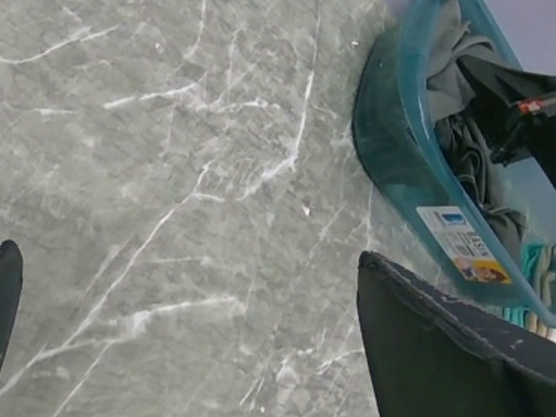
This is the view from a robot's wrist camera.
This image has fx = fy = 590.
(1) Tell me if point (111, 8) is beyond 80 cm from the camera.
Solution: Nope.
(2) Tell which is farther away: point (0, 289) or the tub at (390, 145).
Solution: tub at (390, 145)
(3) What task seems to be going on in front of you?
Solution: It looks like dark fabric items are being put into or taken out of a plastic container.
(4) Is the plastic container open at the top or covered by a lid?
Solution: It is open at the top, with no lid on it.
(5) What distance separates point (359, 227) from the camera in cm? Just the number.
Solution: 53.6
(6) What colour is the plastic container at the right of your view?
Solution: It is a see-through teal or blue-green.
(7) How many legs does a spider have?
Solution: Eight legs.
